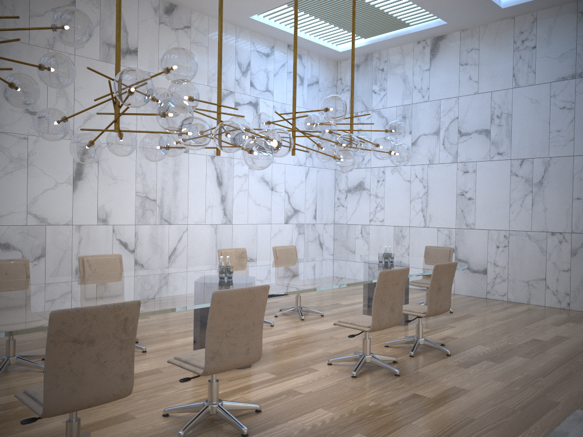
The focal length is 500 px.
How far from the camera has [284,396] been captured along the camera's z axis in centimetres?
411

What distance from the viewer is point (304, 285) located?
4.64m

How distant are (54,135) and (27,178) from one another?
3222 millimetres

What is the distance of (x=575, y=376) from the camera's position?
15.7 ft

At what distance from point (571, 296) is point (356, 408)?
5903 mm

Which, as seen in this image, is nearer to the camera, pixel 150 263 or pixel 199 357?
pixel 199 357

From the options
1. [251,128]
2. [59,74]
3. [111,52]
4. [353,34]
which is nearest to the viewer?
[59,74]

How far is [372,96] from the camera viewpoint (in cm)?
1096

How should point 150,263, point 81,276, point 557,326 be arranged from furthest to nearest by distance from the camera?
point 150,263, point 557,326, point 81,276

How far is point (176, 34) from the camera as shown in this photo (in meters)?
8.61

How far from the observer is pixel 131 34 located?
8.03 m

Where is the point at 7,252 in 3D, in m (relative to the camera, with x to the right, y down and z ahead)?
(-3.84, 0.47, 6.83)

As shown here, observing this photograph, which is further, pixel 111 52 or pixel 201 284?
pixel 111 52

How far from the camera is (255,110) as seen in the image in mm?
9913

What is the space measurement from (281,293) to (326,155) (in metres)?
2.41

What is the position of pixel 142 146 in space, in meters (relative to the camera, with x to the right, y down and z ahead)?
(-1.42, -0.69, 4.81)

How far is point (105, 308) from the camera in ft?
8.84

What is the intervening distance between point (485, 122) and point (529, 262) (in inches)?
103

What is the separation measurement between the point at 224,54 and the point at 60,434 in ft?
24.5

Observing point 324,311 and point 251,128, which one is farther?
point 324,311

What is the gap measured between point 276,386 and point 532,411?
2.04 metres

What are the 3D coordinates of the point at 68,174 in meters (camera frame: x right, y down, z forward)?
(-3.26, -0.64, 7.37)

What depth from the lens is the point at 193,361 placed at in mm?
3505
